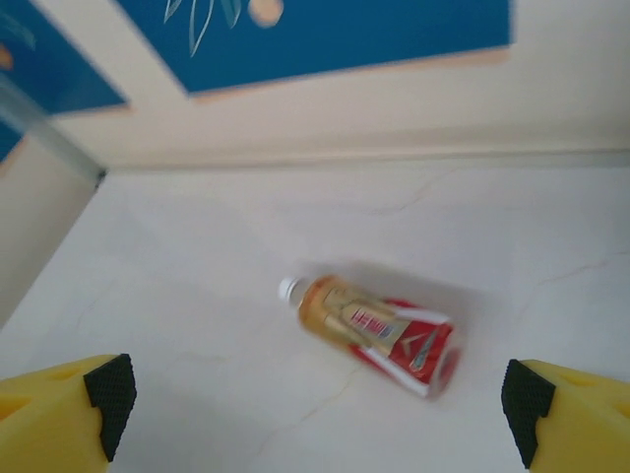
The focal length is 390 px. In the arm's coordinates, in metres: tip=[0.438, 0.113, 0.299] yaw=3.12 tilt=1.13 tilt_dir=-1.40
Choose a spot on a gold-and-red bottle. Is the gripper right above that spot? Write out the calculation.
Gold-and-red bottle: pixel (406, 340)
Spot straight below the gripper: (447, 471)
Gap right in the picture ~ -0.010 m
Gap up in the picture ~ 0.088 m
Picture right, in the arm's axes = (cos(yaw), sin(yaw)) = (cos(3.12), sin(3.12)) = (-1.000, 0.022)
Picture up, in the arm's axes = (-sin(yaw), cos(yaw)) = (-0.022, -1.000)
Move = gap right * picture right + gap up * picture up = -0.010 * (-1.000, 0.022) + 0.088 * (-0.022, -1.000) = (0.008, -0.088) m
Goal = tip + move = (0.438, 0.113) + (0.008, -0.088) = (0.446, 0.025) m
Length of the move = sqrt(0.008**2 + (-0.088)**2) = 0.088 m
Lined up (within 0.02 m)? 0.088 >= 0.02, so no
